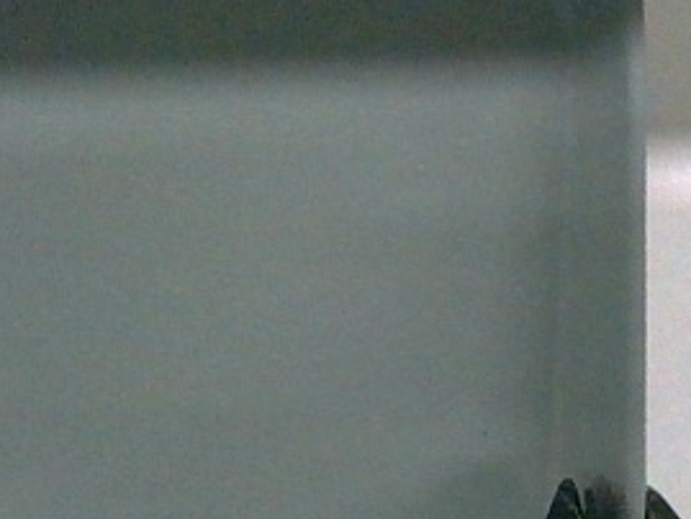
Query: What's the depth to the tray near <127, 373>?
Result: Roughly 0.124 metres
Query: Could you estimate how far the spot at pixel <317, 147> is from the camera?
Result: Roughly 0.134 metres
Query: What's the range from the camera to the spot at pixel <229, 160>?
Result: Roughly 0.136 metres
